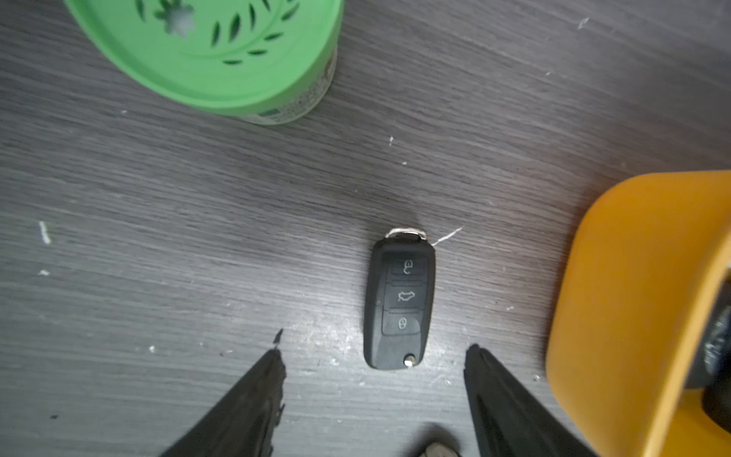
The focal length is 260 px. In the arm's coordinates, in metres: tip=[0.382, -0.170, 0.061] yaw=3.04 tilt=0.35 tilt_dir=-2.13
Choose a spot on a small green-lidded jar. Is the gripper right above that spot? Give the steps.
Small green-lidded jar: pixel (237, 58)
Where the gripper would land: (359, 314)
Offset right in the picture ≈ -0.036 m
Offset up in the picture ≈ 0.094 m
Picture right, in the arm's axes = (cos(yaw), sin(yaw)) = (cos(3.04), sin(3.04)) = (-0.995, 0.101)
Picture up, in the arm's axes = (-sin(yaw), cos(yaw)) = (-0.101, -0.995)
Move = offset right × picture right + offset up × picture up = -0.036 × (-0.995, 0.101) + 0.094 × (-0.101, -0.995) = (0.026, -0.097) m
Target = tip + move = (0.382, -0.170) + (0.026, -0.097) = (0.408, -0.267) m
Length of the move = √(0.026² + (-0.097)²) = 0.100 m
Lined up (within 0.02 m)? 0.100 ≥ 0.02, so no
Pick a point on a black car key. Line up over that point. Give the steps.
Black car key: pixel (399, 291)
Where the gripper would land: (359, 314)
Offset right in the picture ≈ 0.020 m
Offset up in the picture ≈ 0.014 m
Picture right, in the arm's axes = (cos(yaw), sin(yaw)) = (cos(3.04), sin(3.04)) = (-0.995, 0.101)
Picture up, in the arm's axes = (-sin(yaw), cos(yaw)) = (-0.101, -0.995)
Move = offset right × picture right + offset up × picture up = 0.020 × (-0.995, 0.101) + 0.014 × (-0.101, -0.995) = (-0.021, -0.012) m
Target = tip + move = (0.382, -0.170) + (-0.021, -0.012) = (0.361, -0.182) m
Length of the move = √((-0.021)² + (-0.012)²) = 0.024 m
Lined up before the move (within 0.02 m)? 0.024 ≥ 0.02, so no
